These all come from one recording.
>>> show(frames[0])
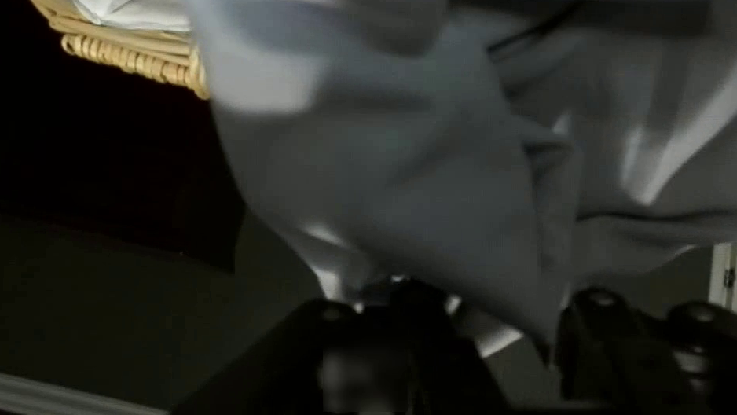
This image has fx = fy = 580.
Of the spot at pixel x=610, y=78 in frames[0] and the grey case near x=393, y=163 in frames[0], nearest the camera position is the grey case near x=393, y=163 in frames[0].
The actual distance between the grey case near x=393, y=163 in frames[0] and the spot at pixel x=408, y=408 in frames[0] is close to 2.0 in.
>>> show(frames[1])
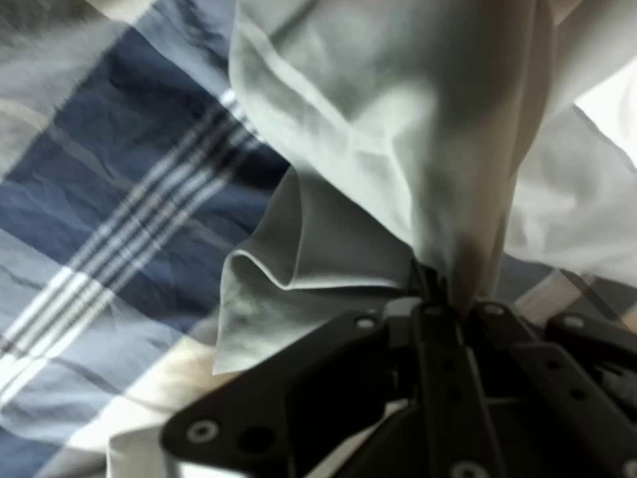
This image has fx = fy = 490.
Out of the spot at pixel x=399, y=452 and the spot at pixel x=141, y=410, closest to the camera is the spot at pixel x=399, y=452.
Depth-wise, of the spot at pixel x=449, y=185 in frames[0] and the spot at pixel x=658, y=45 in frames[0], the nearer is the spot at pixel x=449, y=185 in frames[0].
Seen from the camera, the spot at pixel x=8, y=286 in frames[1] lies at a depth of 13.7 in.
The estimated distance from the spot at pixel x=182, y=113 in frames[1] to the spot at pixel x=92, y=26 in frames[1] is 2.5 in.
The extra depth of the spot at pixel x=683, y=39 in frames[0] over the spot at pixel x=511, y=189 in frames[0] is 0.9 in.
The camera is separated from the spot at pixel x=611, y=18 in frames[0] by 6.1 in.
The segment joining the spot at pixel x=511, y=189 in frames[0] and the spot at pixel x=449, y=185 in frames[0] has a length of 0.6 in.
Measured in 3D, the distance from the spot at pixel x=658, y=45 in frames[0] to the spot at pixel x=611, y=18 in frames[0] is 0.6 in.
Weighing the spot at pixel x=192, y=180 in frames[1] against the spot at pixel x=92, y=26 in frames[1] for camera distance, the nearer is the spot at pixel x=92, y=26 in frames[1].
